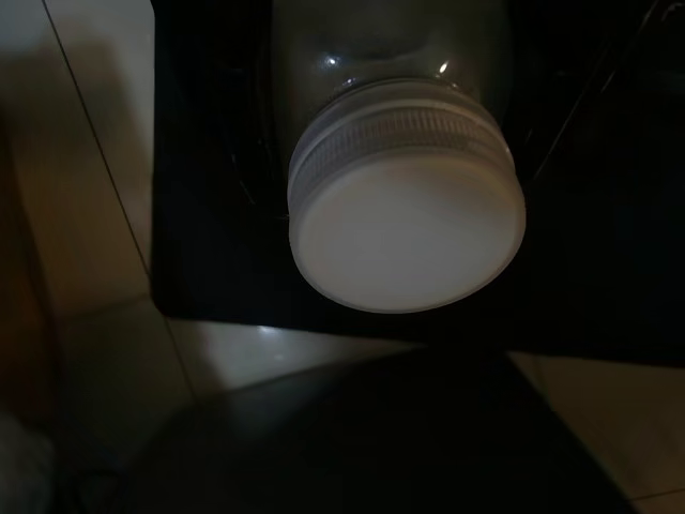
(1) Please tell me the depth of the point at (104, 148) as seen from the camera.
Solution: 65.1 cm
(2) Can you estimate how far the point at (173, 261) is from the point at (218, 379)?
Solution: 20.7 cm
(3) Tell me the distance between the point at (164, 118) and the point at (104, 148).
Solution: 10.7 cm
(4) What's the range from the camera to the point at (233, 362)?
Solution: 69.8 cm
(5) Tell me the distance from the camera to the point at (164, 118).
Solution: 64.0 cm
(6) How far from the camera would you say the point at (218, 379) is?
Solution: 70.4 cm
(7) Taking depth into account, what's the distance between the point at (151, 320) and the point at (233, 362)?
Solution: 15.0 cm
